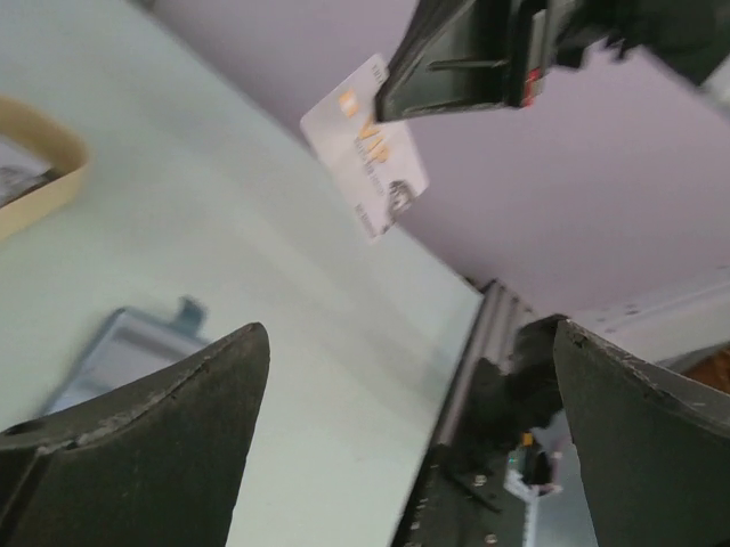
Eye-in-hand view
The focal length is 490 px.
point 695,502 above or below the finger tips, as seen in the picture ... below
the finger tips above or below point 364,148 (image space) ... below
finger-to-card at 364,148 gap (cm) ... 12.9
